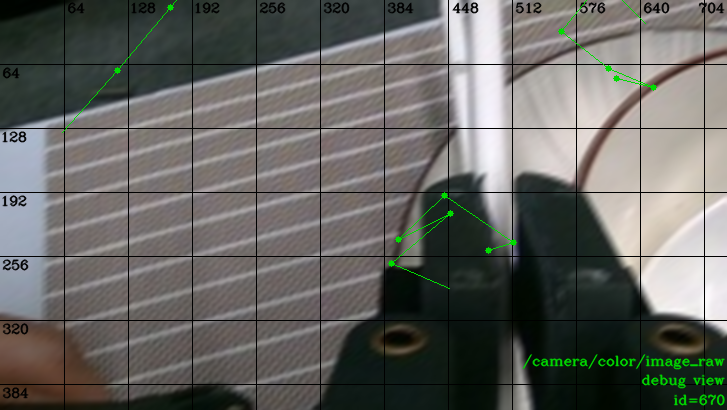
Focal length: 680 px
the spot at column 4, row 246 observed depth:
26cm
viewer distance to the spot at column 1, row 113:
119cm
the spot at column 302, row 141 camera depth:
26cm
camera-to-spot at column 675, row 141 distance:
17cm
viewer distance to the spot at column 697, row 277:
17cm
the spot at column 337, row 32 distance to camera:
113cm
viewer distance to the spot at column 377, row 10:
113cm
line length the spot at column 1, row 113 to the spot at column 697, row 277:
124cm
